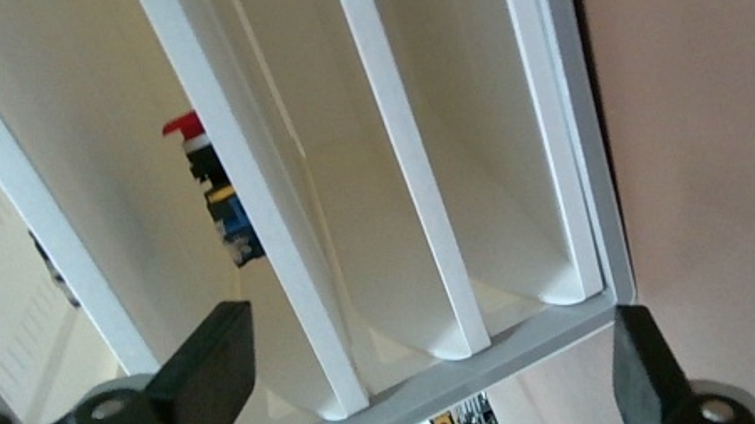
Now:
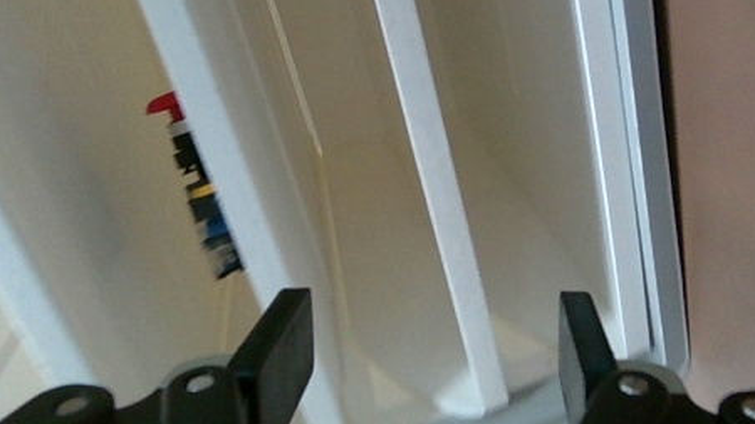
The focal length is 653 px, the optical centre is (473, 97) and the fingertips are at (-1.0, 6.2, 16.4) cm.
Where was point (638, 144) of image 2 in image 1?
[573, 119]
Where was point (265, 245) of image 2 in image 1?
[280, 233]
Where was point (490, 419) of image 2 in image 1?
[477, 360]
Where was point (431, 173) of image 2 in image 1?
[408, 160]
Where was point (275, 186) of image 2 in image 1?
[281, 185]
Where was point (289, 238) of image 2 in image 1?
[297, 227]
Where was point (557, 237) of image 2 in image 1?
[517, 201]
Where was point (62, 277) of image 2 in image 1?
[118, 274]
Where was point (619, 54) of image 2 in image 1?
[551, 49]
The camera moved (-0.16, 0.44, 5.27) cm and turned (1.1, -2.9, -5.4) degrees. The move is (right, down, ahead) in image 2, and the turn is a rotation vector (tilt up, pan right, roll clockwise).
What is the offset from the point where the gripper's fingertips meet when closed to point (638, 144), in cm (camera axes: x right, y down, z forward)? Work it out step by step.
Match in image 1: (573, 119)
Lens distortion: small
With the camera's turn undone = (573, 119) rotated by (-1.1, 2.9, 5.4) degrees = (604, 143)
Shift in x = 604 - 638 = -34 px
Pixels from centre = 604 - 473 = 131 px
Depth = (focal length * move right - pixels from centre * move ahead) / shift = (653 * (-0.16) - 131 * 5.27) / (-34) = (-104.48 - 690.37) / (-34) = -794.85 / (-34) = 23.4 cm
Right of the camera = (x - centre x) * depth / focal length = (638 - 473) * 23.4 / 653 = 5.9 cm
Down from the camera = (y - centre y) * depth / focal length = (144 - 97) * 23.4 / 653 = 1.7 cm
From the fingertips = (right, down, depth) - fingertips = (5.9, 1.7, 23.4) - (-1.0, 6.2, 16.4) = (6.9, -4.5, 7.0) cm
If I closed now, would that point be between the fingertips? no
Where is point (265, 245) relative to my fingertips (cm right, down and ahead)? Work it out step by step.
Match in image 1: (280, 233)
Lens distortion: small
With the camera's turn undone = (280, 233) rotated by (-1.1, 2.9, 5.4) degrees = (302, 227)
Shift in x = 302 - 265 = 37 px
Pixels from centre = 302 - 473 = -171 px
Depth = (focal length * move right - pixels from centre * move ahead) / shift = (653 * (-0.16) - (-171) * 5.27) / 37 = (-104.48 - (-901.17)) / 37 = 796.69 / 37 = 21.5 cm
Right of the camera = (x - centre x) * depth / focal length = (265 - 473) * 21.5 / 653 = -6.8 cm
Down from the camera = (y - centre y) * depth / focal length = (245 - 97) * 21.5 / 653 = 4.9 cm
From the fingertips = (right, down, depth) - fingertips = (-6.8, 4.9, 21.5) - (-1.0, 6.2, 16.4) = (-5.8, -1.3, 5.1) cm
If I closed now, would that point be between the fingertips? no
